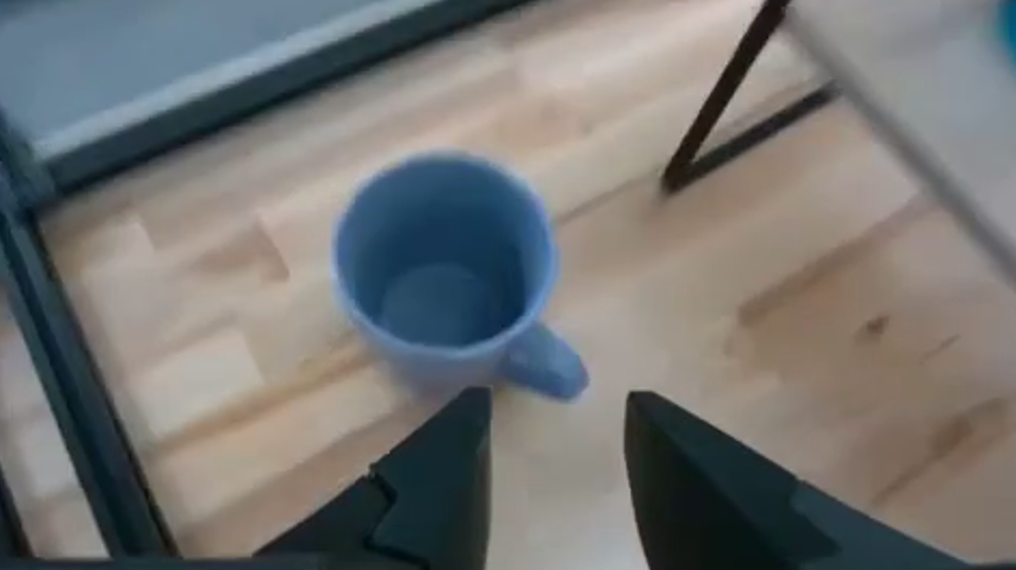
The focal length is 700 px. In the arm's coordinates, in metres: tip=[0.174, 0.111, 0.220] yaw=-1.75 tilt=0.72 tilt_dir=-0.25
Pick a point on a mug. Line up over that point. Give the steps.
Mug: at (446, 285)
Where the gripper would land: (493, 517)
Gap right in the picture ≈ -0.024 m
Gap up in the picture ≈ 0.114 m
Picture right, in the arm's axes = (cos(yaw), sin(yaw)) = (cos(-1.75), sin(-1.75)) = (-0.178, -0.984)
Picture up, in the arm's axes = (-sin(yaw), cos(yaw)) = (0.984, -0.178)
Move = gap right × picture right + gap up × picture up = -0.024 × (-0.178, -0.984) + 0.114 × (0.984, -0.178) = (0.116, 0.003) m
Goal = tip + move = (0.174, 0.111) + (0.116, 0.003) = (0.290, 0.114) m
Length of the move = √(0.116² + 0.003²) = 0.116 m
Lined up before moving (within 0.02 m)? 0.116 ≥ 0.02, so no
